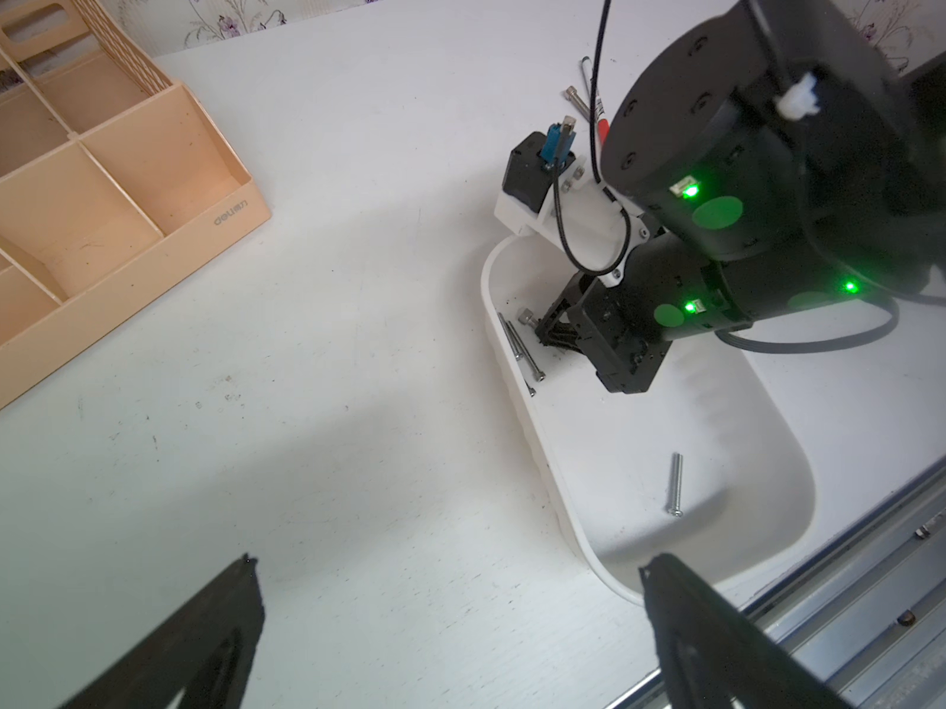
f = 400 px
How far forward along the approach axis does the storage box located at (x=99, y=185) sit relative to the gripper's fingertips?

About 259 millimeters, forward only.

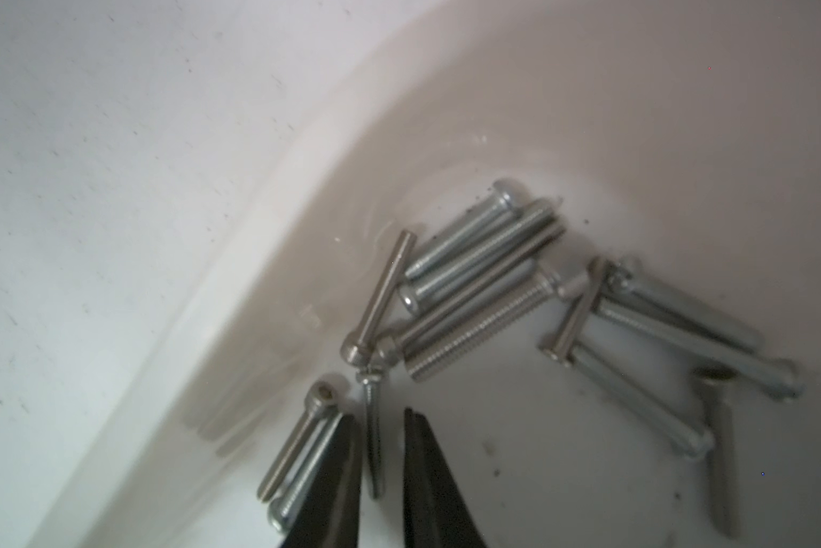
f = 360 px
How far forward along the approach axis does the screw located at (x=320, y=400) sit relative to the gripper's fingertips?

About 6 millimeters, forward only.

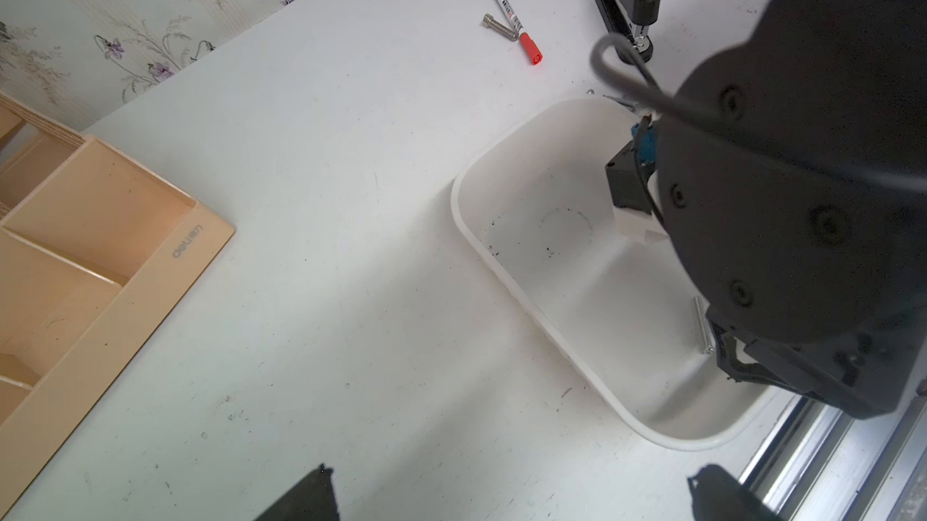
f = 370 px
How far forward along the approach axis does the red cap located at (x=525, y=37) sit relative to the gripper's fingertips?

About 423 millimeters, forward only.

